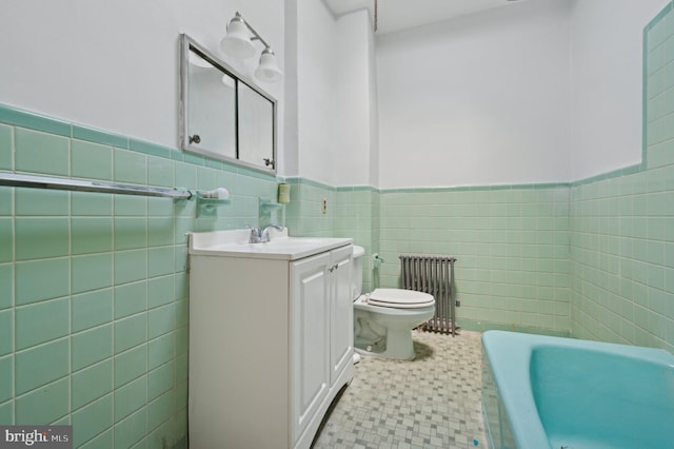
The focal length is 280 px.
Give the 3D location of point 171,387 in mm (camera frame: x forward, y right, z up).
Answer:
(1101, -650, -638)

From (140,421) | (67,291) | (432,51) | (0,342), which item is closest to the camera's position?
(0,342)

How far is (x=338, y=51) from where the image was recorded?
2.59 metres

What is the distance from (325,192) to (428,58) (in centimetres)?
161

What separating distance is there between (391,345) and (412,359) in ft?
0.56

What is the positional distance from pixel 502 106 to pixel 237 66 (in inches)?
85.9

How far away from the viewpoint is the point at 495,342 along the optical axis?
1.25 meters

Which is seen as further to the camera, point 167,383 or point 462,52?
point 462,52

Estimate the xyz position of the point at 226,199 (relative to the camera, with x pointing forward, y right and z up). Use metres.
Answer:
(1.28, -0.50, 0.11)

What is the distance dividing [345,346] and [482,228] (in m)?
1.65

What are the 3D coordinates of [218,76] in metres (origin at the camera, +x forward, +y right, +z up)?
(1.37, -0.58, 0.72)

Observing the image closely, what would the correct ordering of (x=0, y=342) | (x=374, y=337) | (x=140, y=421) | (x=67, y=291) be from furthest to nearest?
(x=374, y=337) > (x=140, y=421) > (x=67, y=291) > (x=0, y=342)

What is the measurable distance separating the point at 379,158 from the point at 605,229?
176 centimetres

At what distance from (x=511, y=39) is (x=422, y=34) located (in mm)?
756

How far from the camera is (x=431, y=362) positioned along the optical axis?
1942 mm

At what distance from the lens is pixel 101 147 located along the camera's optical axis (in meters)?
0.87

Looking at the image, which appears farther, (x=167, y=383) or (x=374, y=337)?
(x=374, y=337)

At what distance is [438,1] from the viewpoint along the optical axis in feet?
7.80

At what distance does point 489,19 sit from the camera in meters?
2.47

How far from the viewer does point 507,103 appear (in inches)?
95.3

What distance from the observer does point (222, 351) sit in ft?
3.62

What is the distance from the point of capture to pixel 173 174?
1.11m
